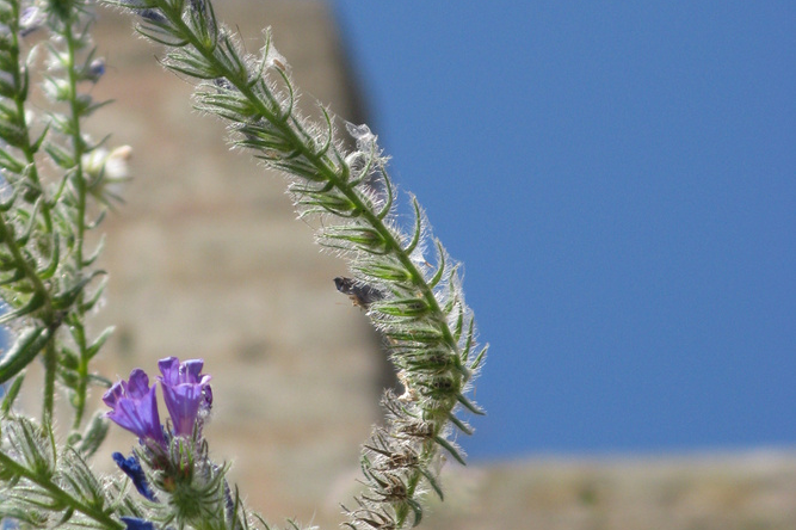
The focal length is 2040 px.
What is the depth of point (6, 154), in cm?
55.9
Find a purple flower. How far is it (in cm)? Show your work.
Pixel: (136, 407)
Edge pixels: (121, 381), (162, 447)
Span in pixels = √((162 − 121)² + (447 − 381)²) = 78 px
Physical span ≈ 1.8 cm
Depth = focal length × physical span ÷ span in pixels = 2040 × 1.8 ÷ 78 = 47.1 cm
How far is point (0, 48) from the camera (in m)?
0.55
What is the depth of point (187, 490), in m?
0.45
